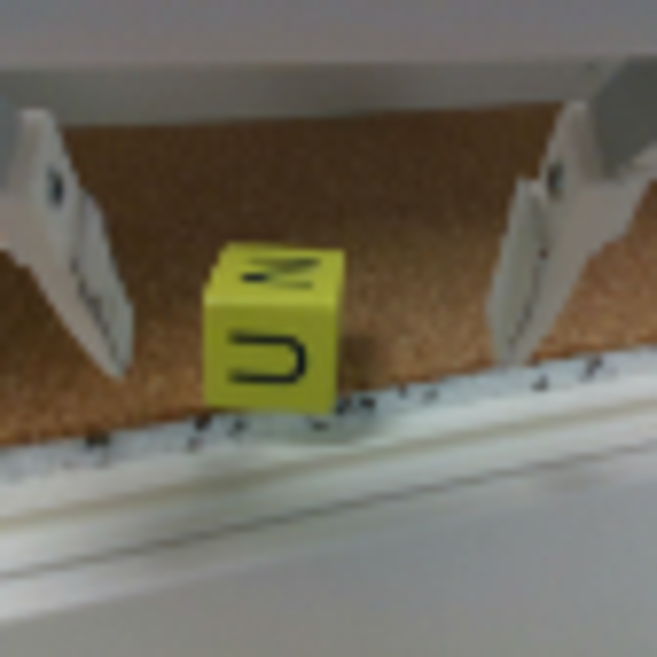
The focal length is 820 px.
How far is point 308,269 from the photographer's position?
0.23 metres

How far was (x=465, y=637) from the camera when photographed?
22.4 cm

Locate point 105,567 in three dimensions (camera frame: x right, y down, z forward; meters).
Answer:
(-0.053, 0.055, 0.192)

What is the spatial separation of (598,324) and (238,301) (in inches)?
5.19

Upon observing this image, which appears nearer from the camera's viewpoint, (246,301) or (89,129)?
(246,301)

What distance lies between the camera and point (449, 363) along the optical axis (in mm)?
254

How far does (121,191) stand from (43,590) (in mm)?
239

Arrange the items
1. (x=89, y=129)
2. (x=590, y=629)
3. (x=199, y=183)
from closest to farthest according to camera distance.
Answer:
(x=590, y=629), (x=199, y=183), (x=89, y=129)

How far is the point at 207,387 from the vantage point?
0.726 feet

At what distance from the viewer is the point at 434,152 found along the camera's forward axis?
18.02 inches

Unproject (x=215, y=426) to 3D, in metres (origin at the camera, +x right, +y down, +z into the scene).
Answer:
(-0.034, 0.027, 0.231)

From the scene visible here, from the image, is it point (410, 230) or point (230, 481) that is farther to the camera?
point (410, 230)

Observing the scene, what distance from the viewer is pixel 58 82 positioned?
19.05 inches

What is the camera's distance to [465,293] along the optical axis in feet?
0.98

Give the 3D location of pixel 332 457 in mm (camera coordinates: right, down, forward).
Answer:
(-1, 36, 230)

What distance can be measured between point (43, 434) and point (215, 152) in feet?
0.86

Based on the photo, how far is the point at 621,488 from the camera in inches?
8.81

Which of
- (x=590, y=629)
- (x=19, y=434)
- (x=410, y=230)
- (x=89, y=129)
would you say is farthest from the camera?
(x=89, y=129)

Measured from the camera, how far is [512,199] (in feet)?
1.28

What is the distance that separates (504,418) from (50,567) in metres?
0.13

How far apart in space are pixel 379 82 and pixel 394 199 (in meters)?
0.17

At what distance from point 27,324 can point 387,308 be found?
0.387 ft

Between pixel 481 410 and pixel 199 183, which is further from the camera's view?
pixel 199 183
